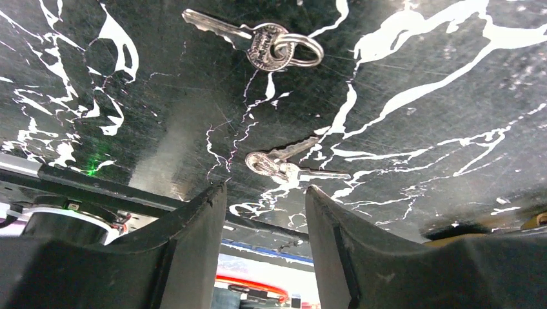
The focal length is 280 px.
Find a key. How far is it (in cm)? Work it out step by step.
Location: (297, 174)
Endpoints: (279, 173), (346, 173)
Apparent span = 346 - 279 = 67 px
Real span ≈ 3.8 cm
Depth = focal length × real span / apparent span = 280 × 3.8 / 67 = 15.9 cm
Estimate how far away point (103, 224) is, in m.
0.245
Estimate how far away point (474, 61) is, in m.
0.087
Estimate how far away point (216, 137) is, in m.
0.139
